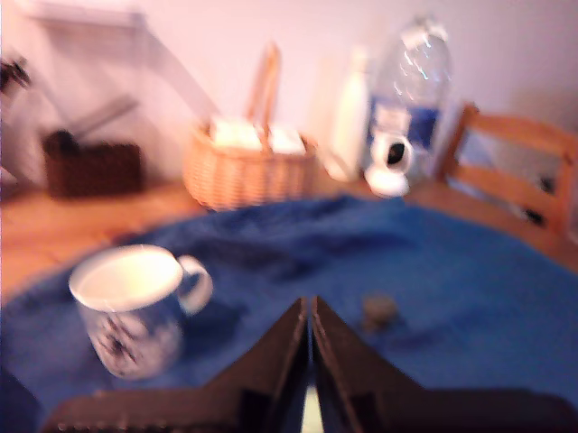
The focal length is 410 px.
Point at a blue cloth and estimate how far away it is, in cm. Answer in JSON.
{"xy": [489, 308], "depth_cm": 48.5}
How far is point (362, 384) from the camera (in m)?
0.08
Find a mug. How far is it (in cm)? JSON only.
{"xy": [125, 322], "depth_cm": 31.6}
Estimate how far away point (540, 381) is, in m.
0.39
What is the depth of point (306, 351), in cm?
11.2
